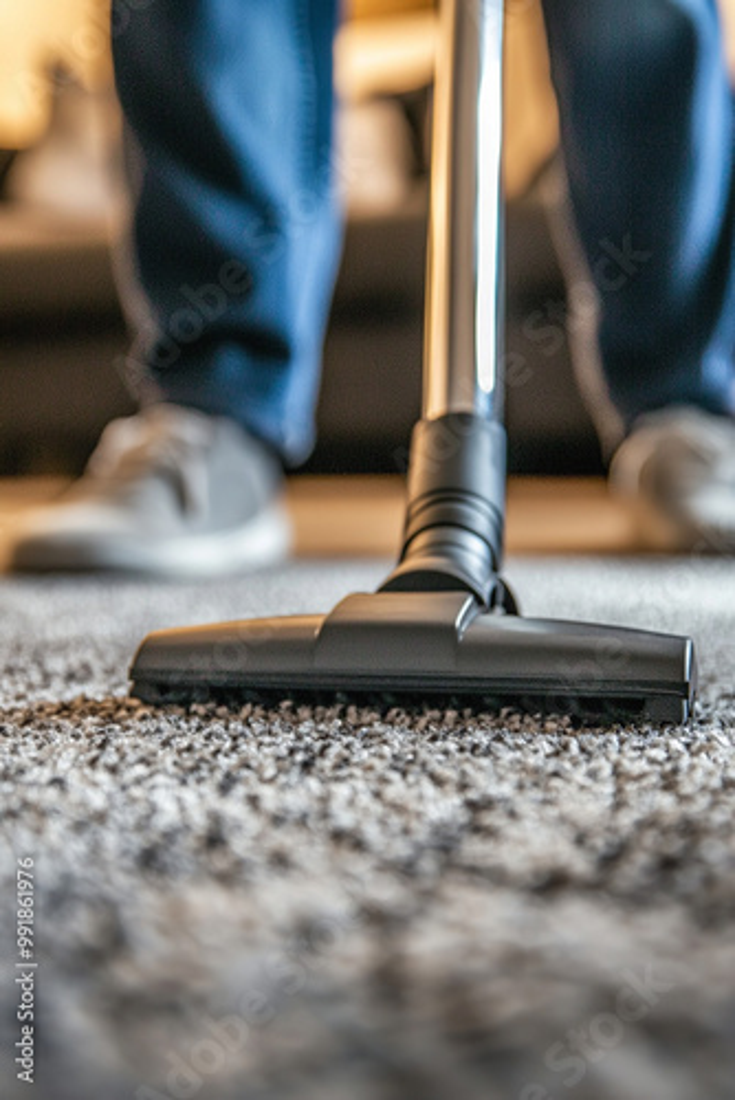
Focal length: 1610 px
Sanity check: how long is the vacuum hose connector really? -> ~0.089 meters
Width of the vacuum hose connector please. -> ~0.048 meters
Estimate the actual length of the vacuum cleaner nozzle. -> ~0.243 meters
what depth is the vacuum cleaner nozzle at -> ~0.707 meters
